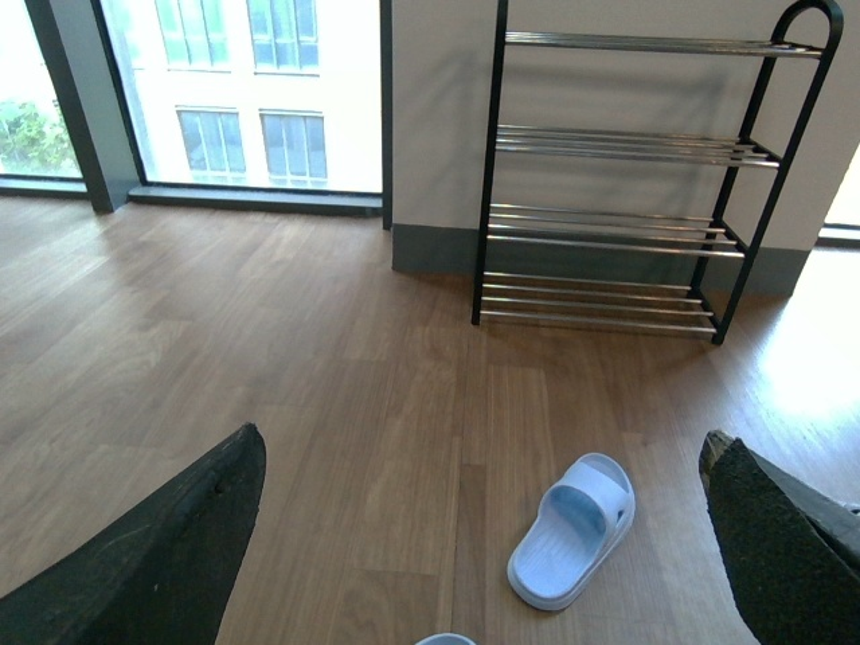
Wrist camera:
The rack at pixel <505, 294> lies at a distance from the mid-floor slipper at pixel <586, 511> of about 62.6 cm.
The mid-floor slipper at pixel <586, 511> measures 9.3 cm across.
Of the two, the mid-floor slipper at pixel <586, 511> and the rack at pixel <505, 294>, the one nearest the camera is the mid-floor slipper.
